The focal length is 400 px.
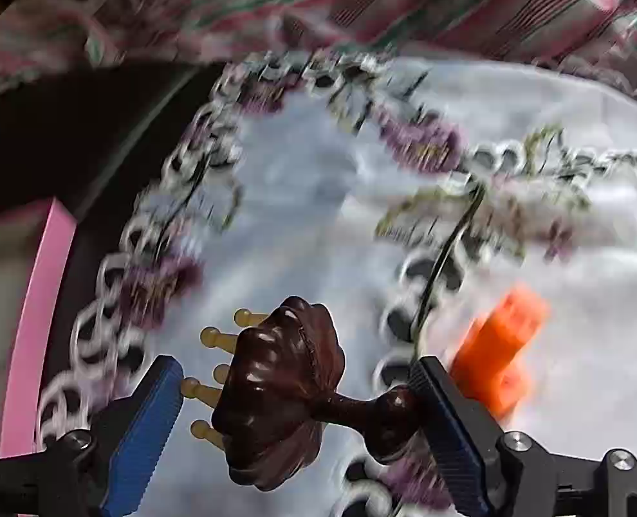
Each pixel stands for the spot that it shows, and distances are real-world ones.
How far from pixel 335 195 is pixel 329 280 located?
59 mm

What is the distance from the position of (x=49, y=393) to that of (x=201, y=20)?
511 millimetres

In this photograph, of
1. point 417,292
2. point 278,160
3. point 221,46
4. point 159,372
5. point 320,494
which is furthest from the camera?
point 221,46

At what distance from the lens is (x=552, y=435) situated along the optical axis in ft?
0.53

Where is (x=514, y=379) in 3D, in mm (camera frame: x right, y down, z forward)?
(93, 57, 165)

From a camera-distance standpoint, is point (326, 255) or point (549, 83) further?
point (549, 83)

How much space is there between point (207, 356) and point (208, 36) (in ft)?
1.45

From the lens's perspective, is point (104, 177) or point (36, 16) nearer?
point (104, 177)

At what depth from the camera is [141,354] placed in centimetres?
20.0

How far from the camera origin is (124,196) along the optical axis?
0.887 ft

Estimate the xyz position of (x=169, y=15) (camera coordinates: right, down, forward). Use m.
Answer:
(-0.224, -0.375, 0.494)

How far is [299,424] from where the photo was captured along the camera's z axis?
110 millimetres

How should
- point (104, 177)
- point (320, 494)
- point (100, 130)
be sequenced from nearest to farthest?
point (320, 494) < point (104, 177) < point (100, 130)

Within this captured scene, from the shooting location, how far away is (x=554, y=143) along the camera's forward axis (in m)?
0.26

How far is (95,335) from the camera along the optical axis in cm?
20.8

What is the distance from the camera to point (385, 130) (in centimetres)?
27.9

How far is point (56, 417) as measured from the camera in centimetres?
17.9

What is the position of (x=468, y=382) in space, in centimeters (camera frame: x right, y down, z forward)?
(7.5, 6.1, 18.0)

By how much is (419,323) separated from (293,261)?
7.8 centimetres

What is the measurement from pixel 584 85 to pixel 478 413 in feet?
1.13

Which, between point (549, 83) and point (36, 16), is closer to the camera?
point (549, 83)

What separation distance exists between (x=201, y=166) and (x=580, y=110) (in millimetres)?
321

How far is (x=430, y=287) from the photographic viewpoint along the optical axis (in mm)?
213
